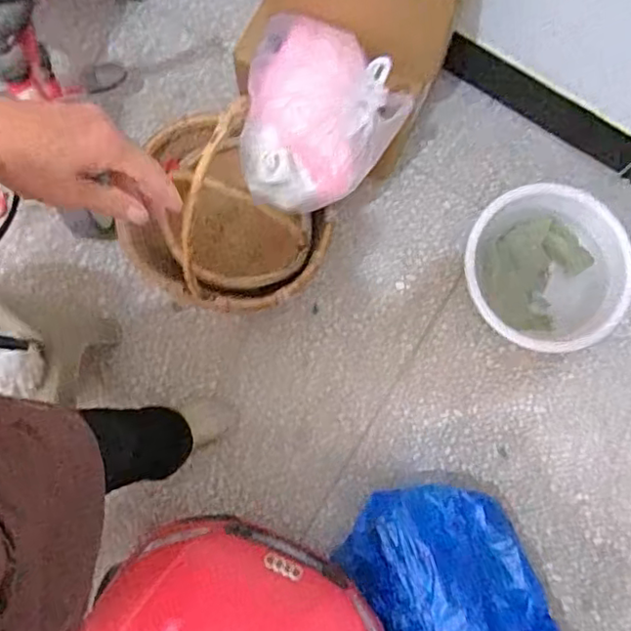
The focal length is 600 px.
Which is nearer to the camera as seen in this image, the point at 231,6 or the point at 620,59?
the point at 620,59

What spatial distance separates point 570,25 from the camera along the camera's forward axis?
1.26 metres

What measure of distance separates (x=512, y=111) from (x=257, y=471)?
100.3 centimetres

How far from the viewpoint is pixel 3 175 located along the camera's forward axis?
38.2cm

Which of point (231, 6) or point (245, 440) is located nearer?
point (245, 440)

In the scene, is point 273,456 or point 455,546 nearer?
point 455,546

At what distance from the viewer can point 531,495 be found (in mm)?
1236

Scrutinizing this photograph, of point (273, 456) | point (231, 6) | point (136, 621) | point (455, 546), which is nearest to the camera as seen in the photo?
point (136, 621)

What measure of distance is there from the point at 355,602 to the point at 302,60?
96.0 centimetres

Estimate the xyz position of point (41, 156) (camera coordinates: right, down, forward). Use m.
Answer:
(-0.170, -0.098, 0.385)

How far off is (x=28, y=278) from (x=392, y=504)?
898 millimetres

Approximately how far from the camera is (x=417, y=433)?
126.1 cm

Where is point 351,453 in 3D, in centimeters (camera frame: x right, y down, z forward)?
(7.6, 29.4, 125.0)

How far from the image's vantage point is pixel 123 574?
3.213 ft

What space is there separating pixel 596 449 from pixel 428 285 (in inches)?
19.88

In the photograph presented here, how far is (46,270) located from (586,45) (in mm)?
1224

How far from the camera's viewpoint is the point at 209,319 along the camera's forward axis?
1312 mm

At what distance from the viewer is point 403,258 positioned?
1.34 meters

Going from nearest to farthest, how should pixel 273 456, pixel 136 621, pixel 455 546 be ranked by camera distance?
pixel 136 621, pixel 455 546, pixel 273 456

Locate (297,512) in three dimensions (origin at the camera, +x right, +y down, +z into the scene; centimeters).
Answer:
(-3.8, 41.5, 123.2)

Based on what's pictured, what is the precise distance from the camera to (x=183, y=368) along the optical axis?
129.3cm

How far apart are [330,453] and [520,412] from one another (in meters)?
0.42

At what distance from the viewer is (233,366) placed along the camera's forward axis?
1.30 m
